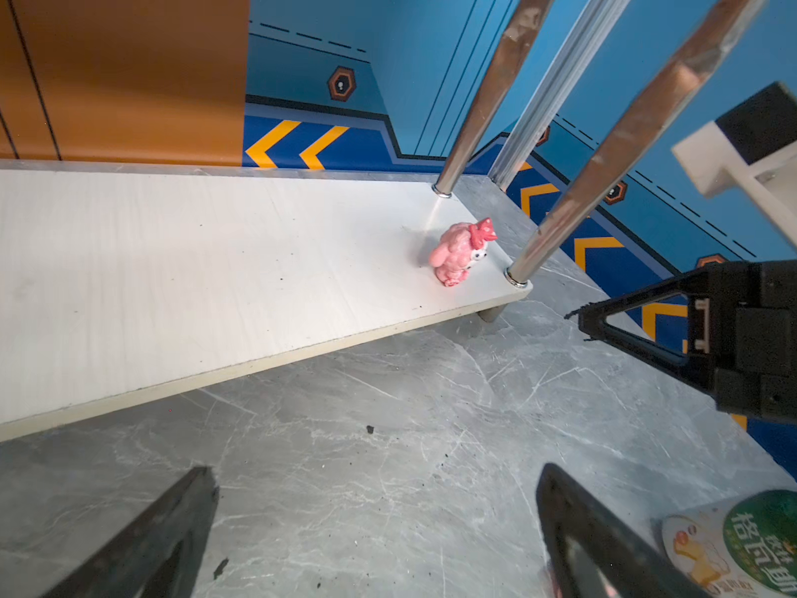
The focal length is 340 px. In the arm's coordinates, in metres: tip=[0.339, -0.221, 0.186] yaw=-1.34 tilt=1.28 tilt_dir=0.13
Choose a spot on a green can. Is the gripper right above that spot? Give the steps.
Green can: at (767, 530)
Going straight down, the gripper lands at: (277, 582)
Offset right in the picture ≈ 0.337 m
Offset up in the picture ≈ 0.029 m
Picture right, in the arm's axes = (cos(yaw), sin(yaw)) = (cos(-1.34), sin(-1.34)) = (0.229, -0.973)
Picture up, in the arm's axes = (-sin(yaw), cos(yaw)) = (0.973, 0.229)
Move = offset right × picture right + offset up × picture up = 0.337 × (0.229, -0.973) + 0.029 × (0.973, 0.229) = (0.105, -0.321) m
New position = tip + move = (0.339, -0.221) + (0.105, -0.321) = (0.444, -0.542) m
Length of the move = √(0.105² + (-0.321)²) = 0.338 m
Lined up (within 0.02 m)? 0.338 ≥ 0.02, so no
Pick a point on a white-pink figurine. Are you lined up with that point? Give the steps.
White-pink figurine: at (462, 247)
Going straight down, the gripper lands at: (277, 582)
Offset right in the picture ≈ 0.104 m
Offset up in the picture ≈ 0.211 m
Picture right, in the arm's axes = (cos(yaw), sin(yaw)) = (cos(-1.34), sin(-1.34)) = (0.229, -0.973)
Picture up, in the arm's axes = (-sin(yaw), cos(yaw)) = (0.973, 0.229)
Move = offset right × picture right + offset up × picture up = 0.104 × (0.229, -0.973) + 0.211 × (0.973, 0.229) = (0.229, -0.053) m
New position = tip + move = (0.339, -0.221) + (0.229, -0.053) = (0.568, -0.274) m
Length of the move = √(0.229² + (-0.053)²) = 0.235 m
Lined up (within 0.02 m)? 0.235 ≥ 0.02, so no
